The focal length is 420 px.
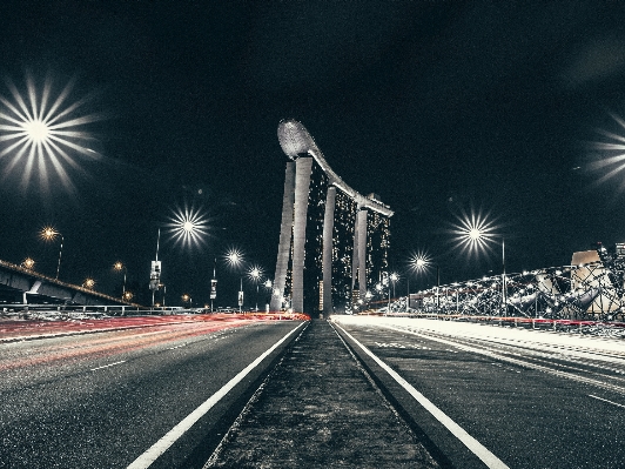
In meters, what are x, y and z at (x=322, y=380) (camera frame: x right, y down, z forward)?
(0.21, 3.01, 8.74)

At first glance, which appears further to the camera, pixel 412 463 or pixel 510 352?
pixel 510 352

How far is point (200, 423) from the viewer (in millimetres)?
5174

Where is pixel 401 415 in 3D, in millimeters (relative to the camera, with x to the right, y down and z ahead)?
(1222, 2494, 5821)

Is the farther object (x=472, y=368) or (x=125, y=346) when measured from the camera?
(x=125, y=346)

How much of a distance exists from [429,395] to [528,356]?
10.2 meters

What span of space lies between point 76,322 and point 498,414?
29.8m

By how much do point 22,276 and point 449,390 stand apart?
62176 mm

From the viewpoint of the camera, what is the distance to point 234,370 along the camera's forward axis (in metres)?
9.79

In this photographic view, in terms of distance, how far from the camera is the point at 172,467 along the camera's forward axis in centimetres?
372

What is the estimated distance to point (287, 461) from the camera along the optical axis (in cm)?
397

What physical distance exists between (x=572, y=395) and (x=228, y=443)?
6.62m

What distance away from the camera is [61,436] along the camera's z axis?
4670mm

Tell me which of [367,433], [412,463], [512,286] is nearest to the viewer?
[412,463]

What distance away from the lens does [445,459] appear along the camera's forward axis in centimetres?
405

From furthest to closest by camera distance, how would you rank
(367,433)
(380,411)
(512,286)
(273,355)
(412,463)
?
(512,286)
(273,355)
(380,411)
(367,433)
(412,463)

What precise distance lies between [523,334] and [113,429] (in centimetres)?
2146

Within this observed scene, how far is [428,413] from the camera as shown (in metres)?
5.98

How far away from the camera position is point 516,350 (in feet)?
59.1

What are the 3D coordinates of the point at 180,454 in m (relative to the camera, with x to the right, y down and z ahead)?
(-1.25, 2.09, 4.06)

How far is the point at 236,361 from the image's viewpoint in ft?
38.2

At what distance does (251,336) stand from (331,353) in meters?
9.28

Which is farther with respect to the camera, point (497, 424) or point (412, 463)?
point (497, 424)
